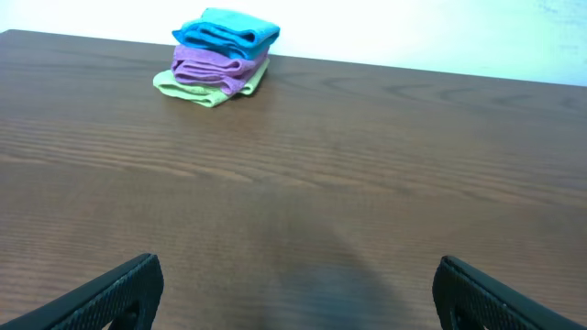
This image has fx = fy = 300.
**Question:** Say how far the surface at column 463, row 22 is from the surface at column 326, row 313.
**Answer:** about 58.3 centimeters

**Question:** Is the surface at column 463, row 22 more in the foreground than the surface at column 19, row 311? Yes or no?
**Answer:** no

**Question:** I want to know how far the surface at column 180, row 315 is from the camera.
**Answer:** about 21.6 centimeters

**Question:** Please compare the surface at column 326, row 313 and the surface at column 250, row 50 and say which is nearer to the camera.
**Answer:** the surface at column 326, row 313

